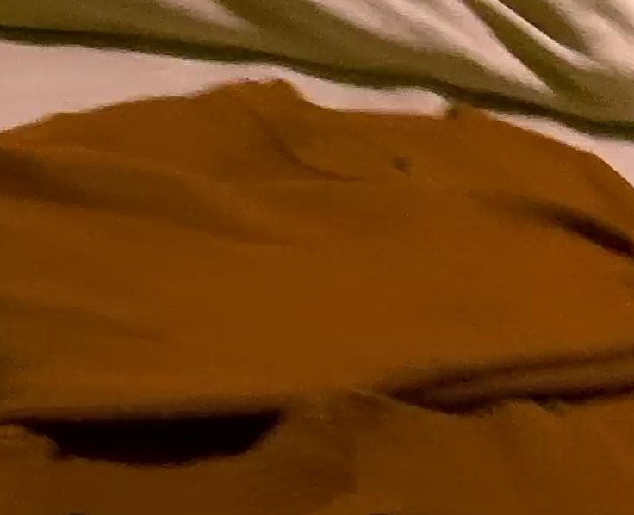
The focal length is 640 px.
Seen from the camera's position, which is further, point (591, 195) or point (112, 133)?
point (591, 195)

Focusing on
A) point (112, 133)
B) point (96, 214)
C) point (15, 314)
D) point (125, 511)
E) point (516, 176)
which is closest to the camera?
point (125, 511)

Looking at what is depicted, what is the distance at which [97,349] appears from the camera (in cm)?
19.9

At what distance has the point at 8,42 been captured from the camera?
37.2cm

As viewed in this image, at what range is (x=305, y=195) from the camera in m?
0.30

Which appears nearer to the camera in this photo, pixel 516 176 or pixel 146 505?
pixel 146 505

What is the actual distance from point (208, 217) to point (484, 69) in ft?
0.98

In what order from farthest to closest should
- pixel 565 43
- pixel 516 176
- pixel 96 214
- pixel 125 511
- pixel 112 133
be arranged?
pixel 565 43, pixel 516 176, pixel 112 133, pixel 96 214, pixel 125 511

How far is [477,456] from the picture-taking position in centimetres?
20.6

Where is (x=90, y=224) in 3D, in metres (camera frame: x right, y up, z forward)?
(-0.091, 0.015, 0.247)

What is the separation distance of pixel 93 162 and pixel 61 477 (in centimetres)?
14.3

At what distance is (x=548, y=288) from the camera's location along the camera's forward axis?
296 mm

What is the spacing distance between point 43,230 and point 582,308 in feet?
0.80

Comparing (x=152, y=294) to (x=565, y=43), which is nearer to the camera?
(x=152, y=294)

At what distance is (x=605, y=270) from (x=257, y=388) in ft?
0.74

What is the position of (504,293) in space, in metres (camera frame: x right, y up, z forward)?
(0.085, -0.014, 0.281)

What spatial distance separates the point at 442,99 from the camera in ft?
1.47

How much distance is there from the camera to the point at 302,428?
7.43 inches

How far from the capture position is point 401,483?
0.18 metres

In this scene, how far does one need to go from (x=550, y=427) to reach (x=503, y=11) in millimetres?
355

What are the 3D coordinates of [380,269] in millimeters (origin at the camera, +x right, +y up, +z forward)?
(27, -5, 274)

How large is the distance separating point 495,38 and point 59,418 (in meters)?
0.43

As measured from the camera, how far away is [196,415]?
186 millimetres
